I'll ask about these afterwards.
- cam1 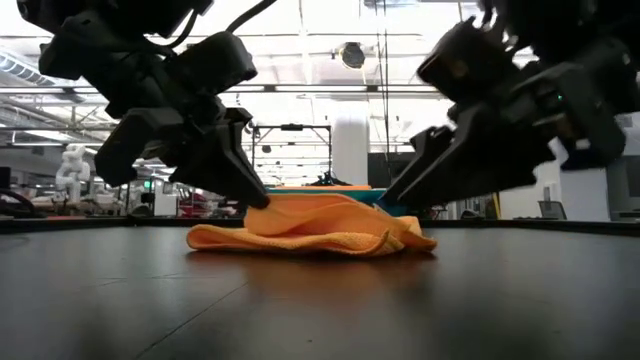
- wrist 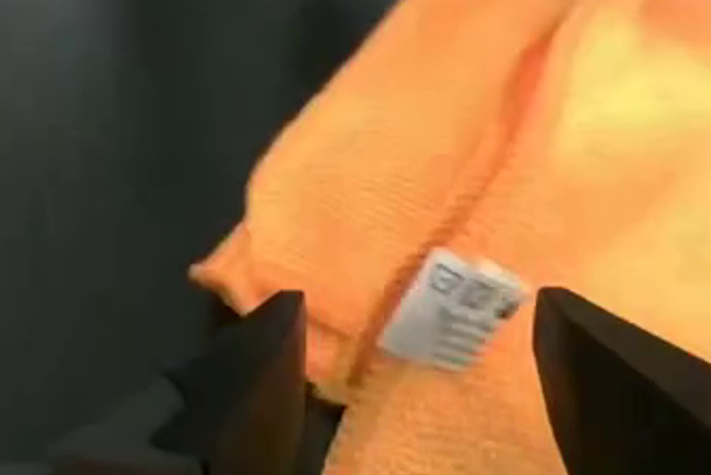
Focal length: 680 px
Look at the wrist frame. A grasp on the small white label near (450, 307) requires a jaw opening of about 1.9 centimeters.
